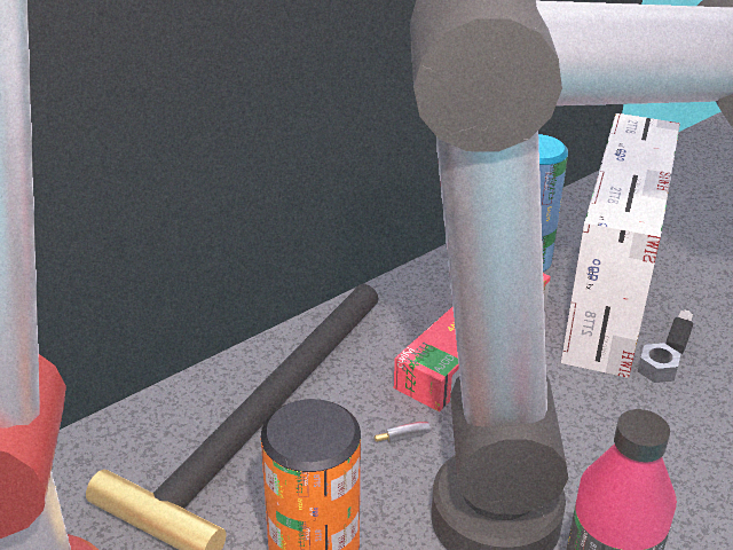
Is the distance from the camera to the hammer @ (223,442) smaller than the distance from the camera to the can @ (312,477)?
Answer:
No.
Which has more distance from the camera: the plug @ (680,331) or the bottle @ (627,490)?
Answer:
plug
The spot at (38,73) further away than the spot at (75,508)?
Answer:
Yes.
From where this photo was taken, how far away is the spot at (196,369)? Answer in cm. A rough figure will do. Number only.
Answer:
89
Between the spot at (641,517) and the spot at (675,353), which is further from where the shot was taken?
Answer:
spot at (675,353)
I need to know if the spot at (572,486) is closer than 50 centimetres to the camera.
Answer:
No.
